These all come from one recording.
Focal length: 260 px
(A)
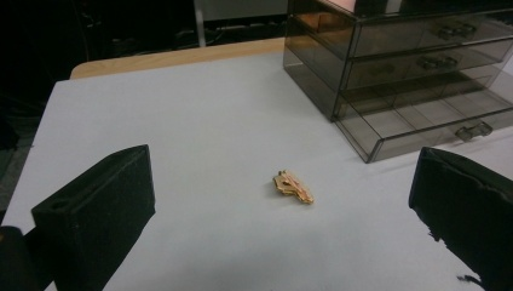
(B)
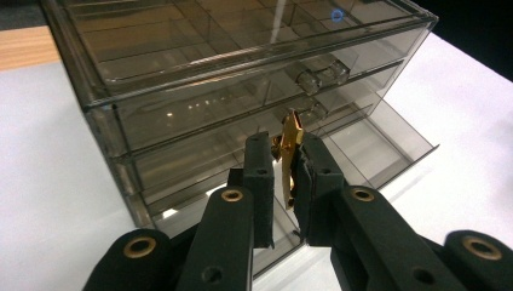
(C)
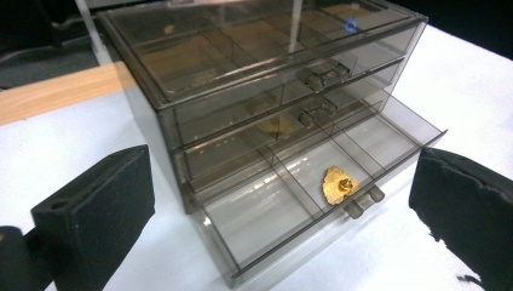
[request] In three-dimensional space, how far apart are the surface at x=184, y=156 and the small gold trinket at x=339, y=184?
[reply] 13.3 cm or so.
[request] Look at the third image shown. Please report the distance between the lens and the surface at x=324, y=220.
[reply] 18.1 cm, roughly.
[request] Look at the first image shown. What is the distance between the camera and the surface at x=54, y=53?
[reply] The depth is 113.7 cm.
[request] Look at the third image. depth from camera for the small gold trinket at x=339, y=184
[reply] Roughly 22.2 cm.
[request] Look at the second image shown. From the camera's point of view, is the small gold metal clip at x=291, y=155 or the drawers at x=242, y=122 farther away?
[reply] The drawers sits farther back.
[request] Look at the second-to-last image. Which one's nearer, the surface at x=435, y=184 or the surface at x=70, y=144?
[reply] It looks like the surface at x=70, y=144 is nearer.
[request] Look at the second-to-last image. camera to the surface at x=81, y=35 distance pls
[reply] Depth: 10.6 cm.
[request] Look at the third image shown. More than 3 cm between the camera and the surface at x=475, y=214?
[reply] yep
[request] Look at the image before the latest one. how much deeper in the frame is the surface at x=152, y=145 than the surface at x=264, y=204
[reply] 3.8 cm farther.
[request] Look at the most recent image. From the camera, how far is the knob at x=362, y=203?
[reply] Looks like 19.9 cm.
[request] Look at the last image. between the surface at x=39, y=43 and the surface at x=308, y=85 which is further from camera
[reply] The surface at x=39, y=43, it's more distant.
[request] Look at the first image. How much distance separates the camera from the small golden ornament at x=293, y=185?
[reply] The camera is 21.3 cm from the small golden ornament at x=293, y=185.
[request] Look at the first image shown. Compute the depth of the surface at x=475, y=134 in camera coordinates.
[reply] Looks like 25.4 cm.
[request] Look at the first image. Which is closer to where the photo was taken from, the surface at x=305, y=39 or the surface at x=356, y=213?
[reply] The surface at x=356, y=213 is nearer.
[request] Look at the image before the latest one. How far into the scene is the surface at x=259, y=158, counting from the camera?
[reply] Close to 8.9 cm.
